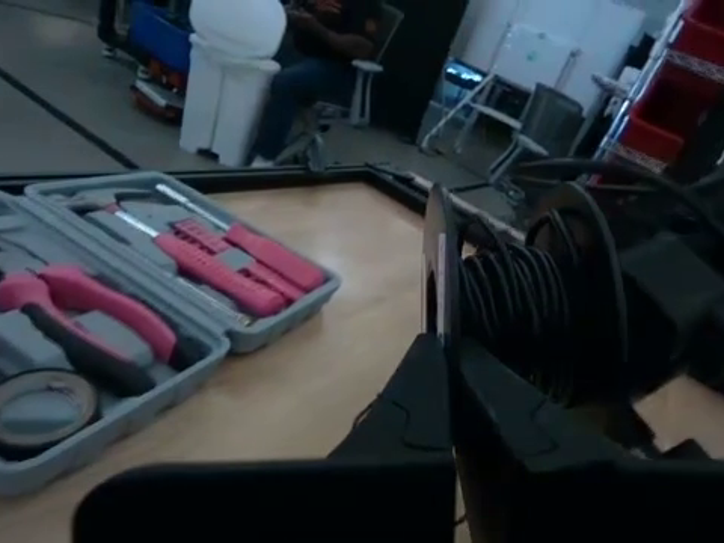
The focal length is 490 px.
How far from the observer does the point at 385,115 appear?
12.878 feet

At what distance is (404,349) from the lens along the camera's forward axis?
0.384 meters

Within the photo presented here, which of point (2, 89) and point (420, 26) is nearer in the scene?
point (2, 89)

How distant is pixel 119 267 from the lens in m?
0.312

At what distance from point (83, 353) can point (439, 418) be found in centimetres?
23.1

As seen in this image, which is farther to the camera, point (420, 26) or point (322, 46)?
point (420, 26)

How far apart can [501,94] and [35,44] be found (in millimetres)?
3622

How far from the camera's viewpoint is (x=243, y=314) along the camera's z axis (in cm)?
32.0

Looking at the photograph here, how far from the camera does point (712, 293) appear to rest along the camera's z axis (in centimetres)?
19.9

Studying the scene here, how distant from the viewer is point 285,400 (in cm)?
29.4

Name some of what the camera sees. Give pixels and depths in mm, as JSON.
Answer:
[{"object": "puck", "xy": [36, 414], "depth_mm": 217}]

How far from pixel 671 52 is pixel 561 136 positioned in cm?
175.9

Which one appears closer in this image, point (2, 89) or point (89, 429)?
point (89, 429)

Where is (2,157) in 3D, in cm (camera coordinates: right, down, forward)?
(-142.7, -45.4, 207.6)

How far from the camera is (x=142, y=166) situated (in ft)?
8.001

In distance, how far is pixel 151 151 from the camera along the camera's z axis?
8.687 feet

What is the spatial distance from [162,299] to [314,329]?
110 mm

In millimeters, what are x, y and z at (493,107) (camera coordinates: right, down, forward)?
(1241, -1535, 4490)
